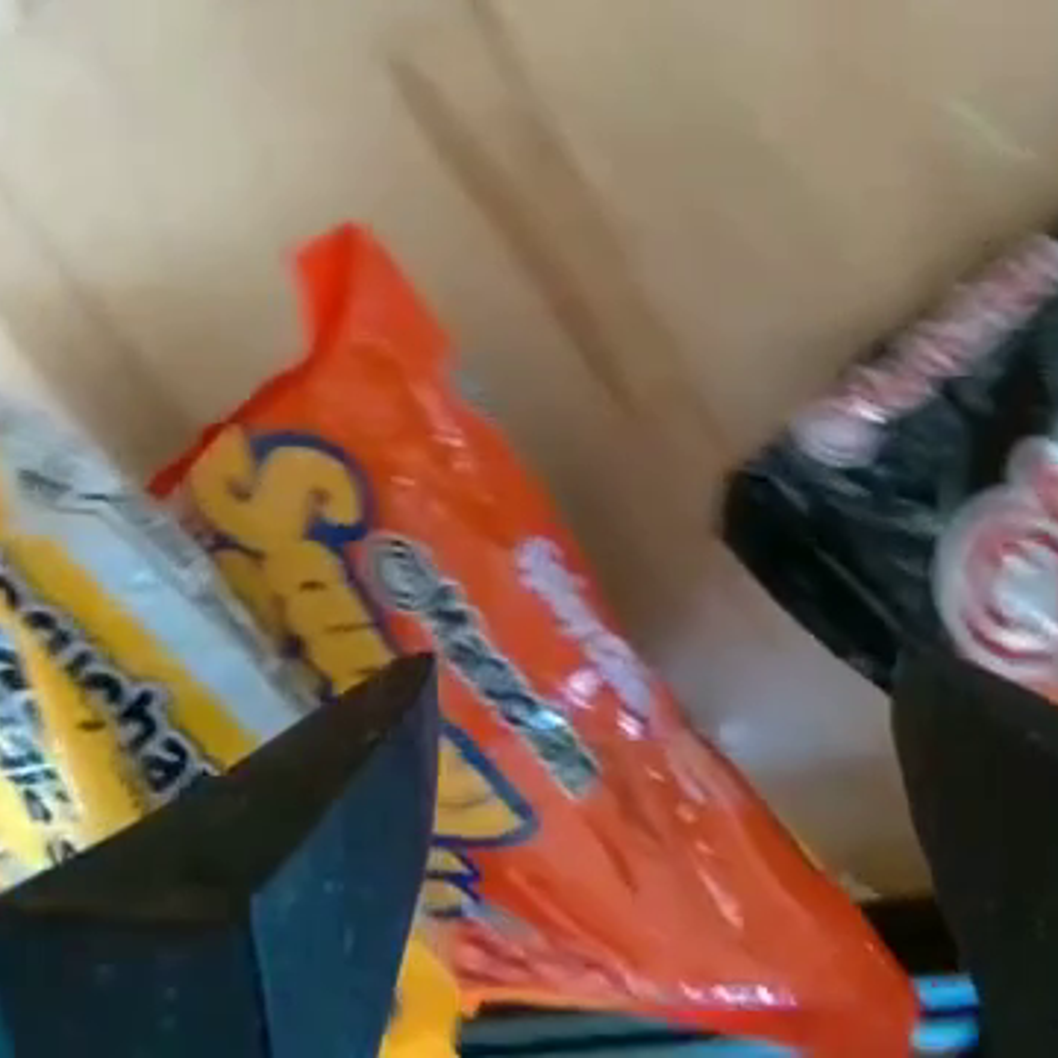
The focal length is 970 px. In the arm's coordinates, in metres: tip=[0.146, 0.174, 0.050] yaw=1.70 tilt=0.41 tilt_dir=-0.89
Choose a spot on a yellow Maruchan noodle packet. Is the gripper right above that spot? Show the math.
Yellow Maruchan noodle packet: at (1, 627)
Spot straight below the gripper: (733, 544)
Error right in the image ≈ -0.073 m
Error up in the image ≈ 0.006 m, after correcting for the viewing angle (in raw pixels, the point is below the landing spot)
Image right, in the arm's axes = (cos(yaw), sin(yaw)) = (cos(1.70), sin(1.70)) = (-0.129, 0.992)
Image up, in the arm's axes = (-sin(yaw), cos(yaw)) = (-0.992, -0.129)
Move = error right × image right + error up × image up = -0.073 × (-0.129, 0.992) + 0.006 × (-0.992, -0.129) = (0.003, -0.073) m
Target = tip + move = (0.146, 0.174) + (0.003, -0.073) = (0.149, 0.101) m
Length of the move = √(0.003² + (-0.073)²) = 0.073 m
Lined up (within 0.02 m)? 0.073 ≥ 0.02, so no
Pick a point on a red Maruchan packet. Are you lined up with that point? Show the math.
Red Maruchan packet: at (627, 894)
Spot straight below the gripper: (733, 544)
Error right in the image ≈ -0.006 m
Error up in the image ≈ -0.043 m
Image right, in the arm's axes = (cos(yaw), sin(yaw)) = (cos(1.70), sin(1.70)) = (-0.129, 0.992)
Image up, in the arm's axes = (-sin(yaw), cos(yaw)) = (-0.992, -0.129)
Move = error right × image right + error up × image up = -0.006 × (-0.129, 0.992) + (-0.043) × (-0.992, -0.129) = (0.043, 0.000) m
Target = tip + move = (0.146, 0.174) + (0.043, 0.000) = (0.189, 0.174) m
Length of the move = √(0.043² + 0.000²) = 0.043 m
Lined up (within 0.02 m)? 0.043 ≥ 0.02, so no
